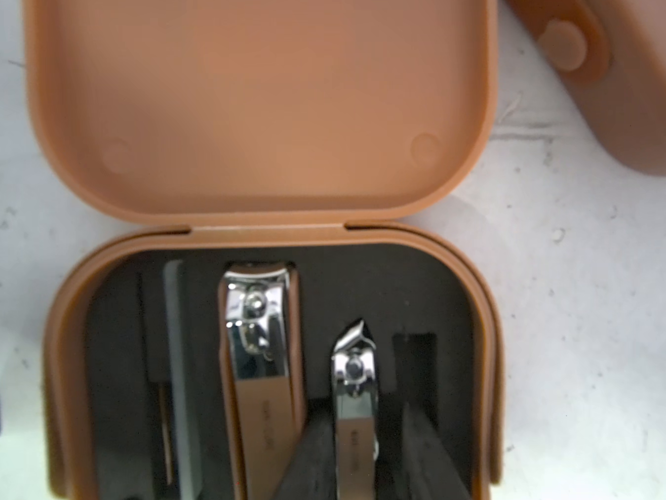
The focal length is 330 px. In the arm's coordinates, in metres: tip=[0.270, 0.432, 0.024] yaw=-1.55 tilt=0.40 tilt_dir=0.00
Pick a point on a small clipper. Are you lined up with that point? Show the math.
Small clipper: at (355, 429)
Going straight down, the gripper lands at: (367, 427)
Error right in the picture ≈ -0.004 m
Error up in the picture ≈ 0.004 m
Picture right, in the arm's axes = (cos(yaw), sin(yaw)) = (cos(-1.55), sin(-1.55)) = (0.021, -1.000)
Picture up, in the arm's axes = (-sin(yaw), cos(yaw)) = (1.000, 0.021)
Move = error right * picture right + error up * picture up = -0.004 * (0.021, -1.000) + 0.004 * (1.000, 0.021) = (0.004, 0.004) m
Goal = tip + move = (0.270, 0.432) + (0.004, 0.004) = (0.274, 0.436) m
Distance to move = sqrt(0.004^2 + 0.004^2) = 0.006 m
Lined up (within 0.02 m)? 0.006 < 0.02, so yes
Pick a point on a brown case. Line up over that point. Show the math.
Brown case: at (256, 75)
Going straight down, the gripper lands at: (367, 427)
Error right in the picture ≈ -0.029 m
Error up in the picture ≈ 0.090 m
Picture right, in the arm's axes = (cos(yaw), sin(yaw)) = (cos(-1.55), sin(-1.55)) = (0.021, -1.000)
Picture up, in the arm's axes = (-sin(yaw), cos(yaw)) = (1.000, 0.021)
Move = error right * picture right + error up * picture up = -0.029 * (0.021, -1.000) + 0.090 * (1.000, 0.021) = (0.089, 0.031) m
Goal = tip + move = (0.270, 0.432) + (0.089, 0.031) = (0.359, 0.463) m
Distance to move = sqrt(0.089^2 + 0.031^2) = 0.094 m
Lined up to begin with (within 0.02 m)? 0.094 >= 0.02, so no
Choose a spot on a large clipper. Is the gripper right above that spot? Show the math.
Large clipper: at (262, 372)
Going straight down, the gripper lands at: (367, 427)
Error right in the picture ≈ -0.026 m
Error up in the picture ≈ 0.022 m
Picture right, in the arm's axes = (cos(yaw), sin(yaw)) = (cos(-1.55), sin(-1.55)) = (0.021, -1.000)
Picture up, in the arm's axes = (-sin(yaw), cos(yaw)) = (1.000, 0.021)
Move = error right * picture right + error up * picture up = -0.026 * (0.021, -1.000) + 0.022 * (1.000, 0.021) = (0.021, 0.026) m
Goal = tip + move = (0.270, 0.432) + (0.021, 0.026) = (0.291, 0.458) m
Distance to move = sqrt(0.021^2 + 0.026^2) = 0.033 m
Lined up (within 0.02 m)? 0.033 >= 0.02, so no
